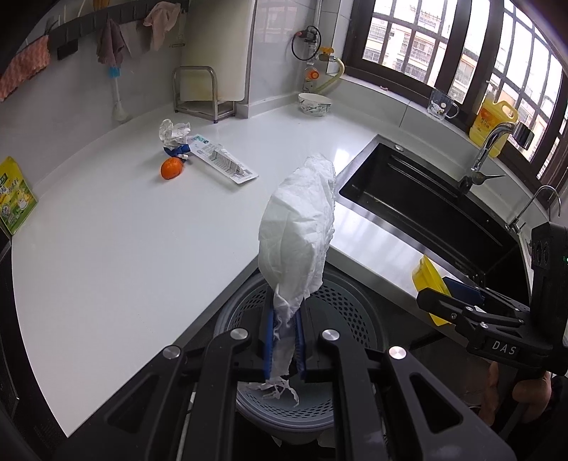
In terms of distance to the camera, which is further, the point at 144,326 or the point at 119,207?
the point at 119,207

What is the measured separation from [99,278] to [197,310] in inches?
6.42

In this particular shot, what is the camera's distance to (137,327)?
19.6 centimetres

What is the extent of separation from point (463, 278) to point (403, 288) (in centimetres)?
16.1

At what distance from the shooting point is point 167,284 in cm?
23.8

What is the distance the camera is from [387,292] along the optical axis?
0.292 metres

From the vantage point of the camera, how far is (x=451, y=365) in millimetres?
314

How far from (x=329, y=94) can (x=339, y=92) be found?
43mm

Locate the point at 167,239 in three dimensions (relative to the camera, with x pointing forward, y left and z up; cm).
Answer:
(27.7, 16.6, -0.2)

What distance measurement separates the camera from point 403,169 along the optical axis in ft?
1.925

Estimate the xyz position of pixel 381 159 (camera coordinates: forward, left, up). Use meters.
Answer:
(0.609, -0.309, 0.250)

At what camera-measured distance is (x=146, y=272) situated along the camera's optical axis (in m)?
0.242

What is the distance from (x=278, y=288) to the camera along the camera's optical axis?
0.096 m

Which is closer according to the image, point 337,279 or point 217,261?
point 217,261

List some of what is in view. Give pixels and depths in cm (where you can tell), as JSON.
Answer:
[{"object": "tap", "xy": [486, 153]}, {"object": "crumpled white paper sheet", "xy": [302, 227], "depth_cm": 9.3}, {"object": "crumpled wrapper", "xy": [172, 131], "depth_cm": 33.4}, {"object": "grey perforated trash bin", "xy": [341, 301], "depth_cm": 37.9}, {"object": "yellow oil bottle", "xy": [492, 122]}, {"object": "yellow packet", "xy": [14, 195]}]

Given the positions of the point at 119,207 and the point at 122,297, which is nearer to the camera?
the point at 122,297

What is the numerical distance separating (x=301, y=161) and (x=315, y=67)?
481 millimetres

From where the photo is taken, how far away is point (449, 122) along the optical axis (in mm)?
547
